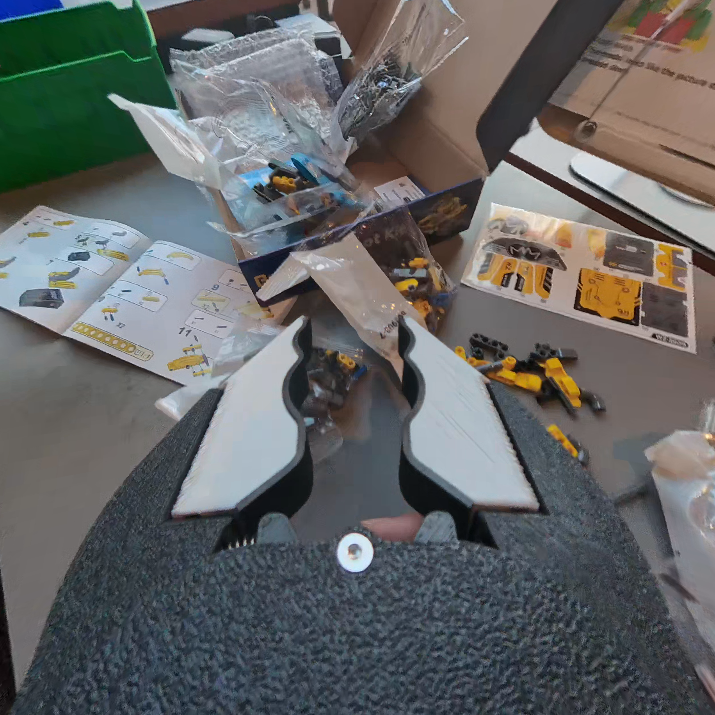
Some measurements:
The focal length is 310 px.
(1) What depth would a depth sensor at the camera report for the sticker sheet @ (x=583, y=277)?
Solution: Approximately 11.6 inches
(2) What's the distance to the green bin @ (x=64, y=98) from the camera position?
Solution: Approximately 13.7 inches
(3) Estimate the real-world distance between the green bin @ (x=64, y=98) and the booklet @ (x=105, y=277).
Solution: Approximately 9.1 inches
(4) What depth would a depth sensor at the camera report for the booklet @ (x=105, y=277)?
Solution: Approximately 12.2 inches
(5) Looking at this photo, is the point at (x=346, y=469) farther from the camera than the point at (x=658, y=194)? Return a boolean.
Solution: False
